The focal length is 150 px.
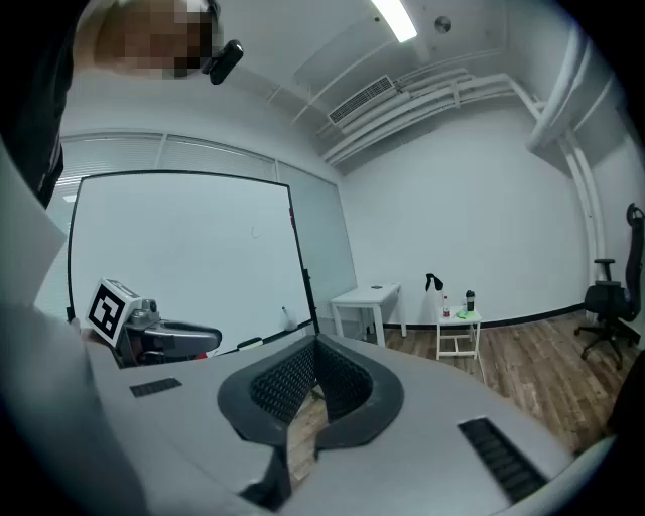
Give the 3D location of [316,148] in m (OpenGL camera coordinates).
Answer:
(-0.067, 1.689, -2.046)

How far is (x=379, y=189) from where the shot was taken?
210.2cm

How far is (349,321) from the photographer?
75.51 inches

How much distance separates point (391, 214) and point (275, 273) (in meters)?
1.881

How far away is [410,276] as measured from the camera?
189.4cm

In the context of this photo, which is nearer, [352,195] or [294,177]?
[294,177]

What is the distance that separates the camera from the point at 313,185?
6.057 feet

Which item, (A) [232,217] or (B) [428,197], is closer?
(A) [232,217]

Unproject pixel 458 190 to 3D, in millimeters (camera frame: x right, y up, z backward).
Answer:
(1678, 830, -1409)

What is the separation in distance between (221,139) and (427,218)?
242.3 cm

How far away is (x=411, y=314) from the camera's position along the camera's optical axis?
1892 mm

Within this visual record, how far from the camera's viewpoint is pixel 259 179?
0.801 m

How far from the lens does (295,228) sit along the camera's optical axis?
942 millimetres

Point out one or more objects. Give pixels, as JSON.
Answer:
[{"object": "white table", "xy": [368, 294]}, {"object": "small side table", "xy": [459, 320]}]

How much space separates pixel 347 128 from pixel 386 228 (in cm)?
149.9

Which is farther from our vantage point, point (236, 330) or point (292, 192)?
point (292, 192)

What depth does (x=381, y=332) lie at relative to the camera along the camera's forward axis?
1.295 m

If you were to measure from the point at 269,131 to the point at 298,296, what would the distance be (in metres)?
1.871
